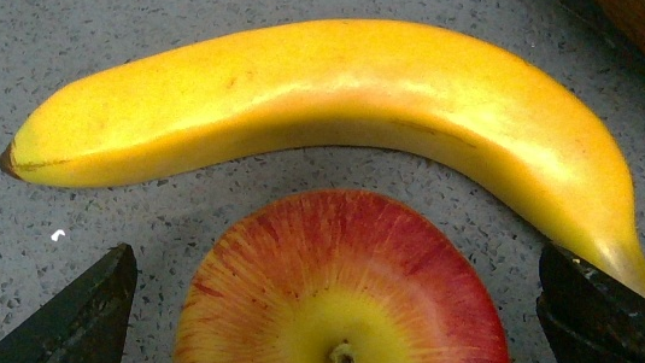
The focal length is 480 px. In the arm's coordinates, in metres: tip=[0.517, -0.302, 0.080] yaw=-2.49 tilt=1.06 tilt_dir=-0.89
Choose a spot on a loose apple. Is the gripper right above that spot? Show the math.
Loose apple: at (382, 265)
Spot straight below the gripper: (327, 252)
Gap right in the picture ≈ 0.009 m
Gap up in the picture ≈ -0.008 m
Picture right, in the arm's axes = (cos(yaw), sin(yaw)) = (cos(-2.49), sin(-2.49)) = (-0.795, -0.606)
Picture up, in the arm's axes = (-sin(yaw), cos(yaw)) = (0.606, -0.795)
Move = gap right * picture right + gap up * picture up = 0.009 * (-0.795, -0.606) + (-0.008) * (0.606, -0.795) = (-0.012, 0.001) m
New position = tip + move = (0.517, -0.302) + (-0.012, 0.001) = (0.505, -0.301) m
Distance to move = sqrt((-0.012)^2 + 0.001^2) = 0.012 m
Lined up (within 0.02 m)? 0.012 < 0.02, so yes
